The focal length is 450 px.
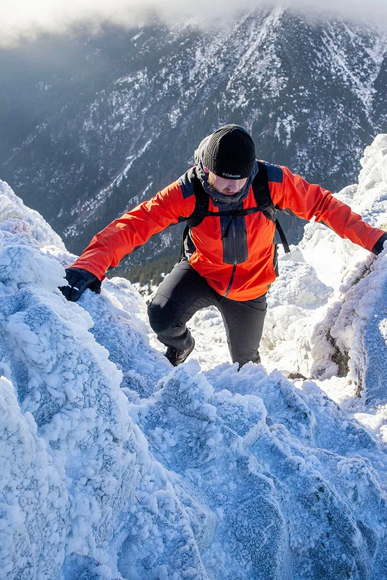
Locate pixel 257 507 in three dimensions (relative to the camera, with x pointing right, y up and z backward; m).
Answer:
(0.42, -1.41, -2.90)

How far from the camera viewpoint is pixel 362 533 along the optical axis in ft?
9.86

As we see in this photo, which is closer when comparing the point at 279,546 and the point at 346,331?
the point at 279,546

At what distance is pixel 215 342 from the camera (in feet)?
30.0

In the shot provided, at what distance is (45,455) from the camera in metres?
2.21

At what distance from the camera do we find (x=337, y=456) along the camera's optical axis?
3.49 meters

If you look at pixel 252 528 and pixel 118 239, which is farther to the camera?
pixel 118 239

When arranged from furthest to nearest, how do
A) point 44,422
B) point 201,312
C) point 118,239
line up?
1. point 201,312
2. point 118,239
3. point 44,422

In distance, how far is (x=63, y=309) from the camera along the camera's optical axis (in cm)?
287

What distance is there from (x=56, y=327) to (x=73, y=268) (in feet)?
5.16

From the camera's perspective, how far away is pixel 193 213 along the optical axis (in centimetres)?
497

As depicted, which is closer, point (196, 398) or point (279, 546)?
point (279, 546)

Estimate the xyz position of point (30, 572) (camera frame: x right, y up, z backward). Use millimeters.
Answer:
(-701, -1221, -1988)

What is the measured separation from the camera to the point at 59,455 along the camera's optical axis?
94.5 inches

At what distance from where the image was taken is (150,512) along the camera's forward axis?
258cm

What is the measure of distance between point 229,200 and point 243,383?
1.93 m

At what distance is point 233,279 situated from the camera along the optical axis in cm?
557

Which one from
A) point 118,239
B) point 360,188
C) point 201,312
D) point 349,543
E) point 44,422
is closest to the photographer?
point 44,422

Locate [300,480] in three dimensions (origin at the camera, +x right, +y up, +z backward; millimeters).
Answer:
(758, -1342, -3116)

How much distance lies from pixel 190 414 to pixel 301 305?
7265 millimetres

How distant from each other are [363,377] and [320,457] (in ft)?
5.23

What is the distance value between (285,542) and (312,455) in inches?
29.0

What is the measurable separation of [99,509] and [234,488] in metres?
1.01
